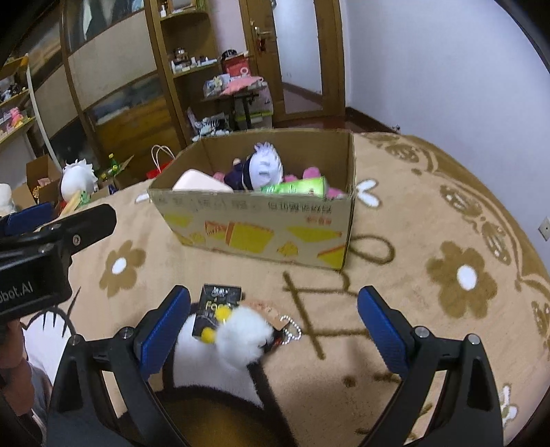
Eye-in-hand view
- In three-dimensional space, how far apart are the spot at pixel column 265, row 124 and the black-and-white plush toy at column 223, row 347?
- Around 161.0 centimeters.
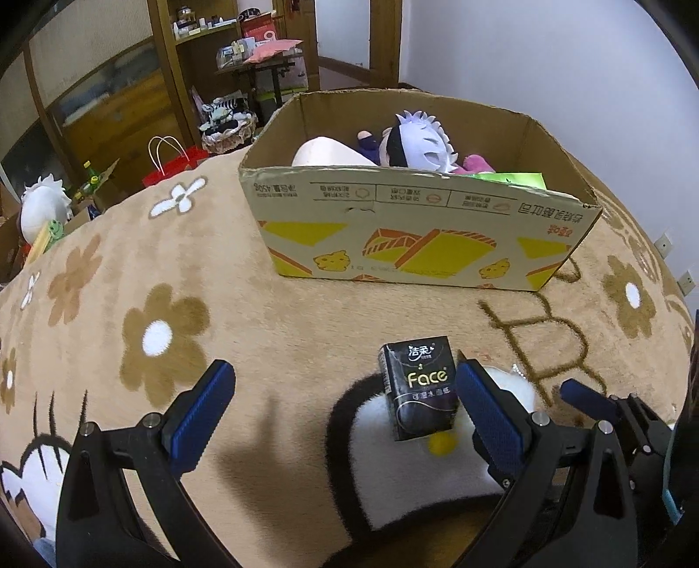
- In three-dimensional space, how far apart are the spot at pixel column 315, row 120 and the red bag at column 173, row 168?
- Around 68.7 centimeters.
